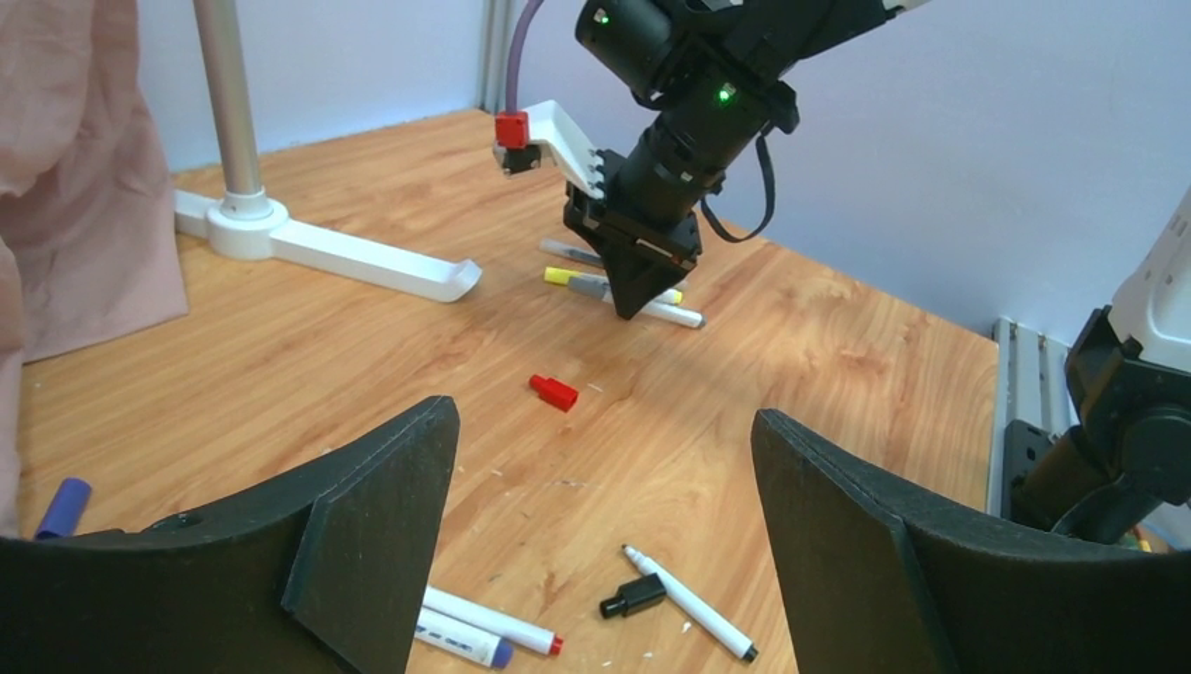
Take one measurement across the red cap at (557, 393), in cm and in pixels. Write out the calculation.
Physical span ≈ 3.5 cm
Edges: (529, 380), (575, 402)
Span in the image = √((575 - 529)² + (402 - 380)²) = 51 px
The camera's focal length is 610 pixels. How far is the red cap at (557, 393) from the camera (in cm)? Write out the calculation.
Depth = focal length · physical span / span in the image = 610 · 3.5 / 51 = 41.9 cm
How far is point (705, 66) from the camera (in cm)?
34.4
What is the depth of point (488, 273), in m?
0.519
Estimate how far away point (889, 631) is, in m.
0.077
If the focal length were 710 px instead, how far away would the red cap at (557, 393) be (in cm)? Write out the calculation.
Depth = focal length · physical span / span in the image = 710 · 3.5 / 51 = 48.7 cm
